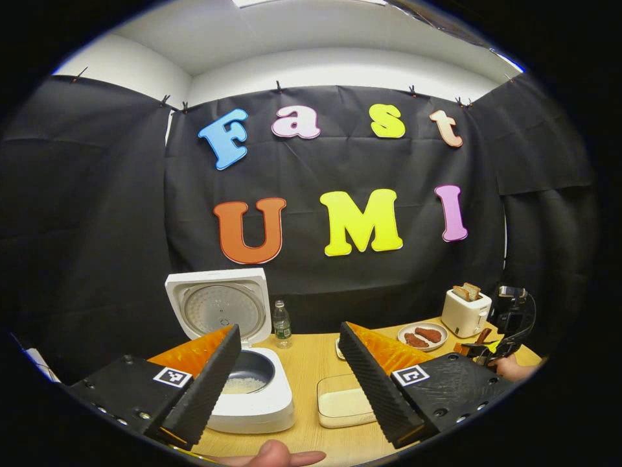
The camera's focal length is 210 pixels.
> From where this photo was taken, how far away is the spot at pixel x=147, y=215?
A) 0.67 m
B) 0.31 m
A
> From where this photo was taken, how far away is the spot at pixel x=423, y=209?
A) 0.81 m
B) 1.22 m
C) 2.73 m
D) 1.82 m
A
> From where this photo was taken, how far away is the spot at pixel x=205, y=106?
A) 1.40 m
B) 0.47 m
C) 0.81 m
C
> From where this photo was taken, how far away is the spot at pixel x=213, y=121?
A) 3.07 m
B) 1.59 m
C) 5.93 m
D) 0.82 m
D
